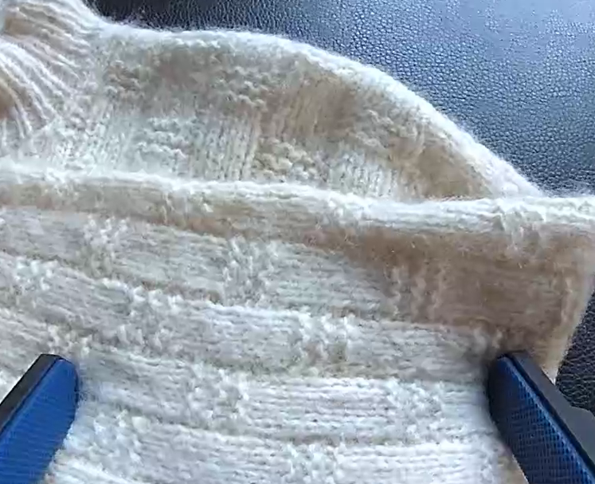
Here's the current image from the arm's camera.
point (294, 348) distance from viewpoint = 0.103 m
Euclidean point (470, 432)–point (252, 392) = 0.048 m
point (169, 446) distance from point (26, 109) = 0.112 m
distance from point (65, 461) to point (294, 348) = 0.058 m
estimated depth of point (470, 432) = 0.097 m
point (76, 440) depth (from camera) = 0.096 m
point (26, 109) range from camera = 0.137 m
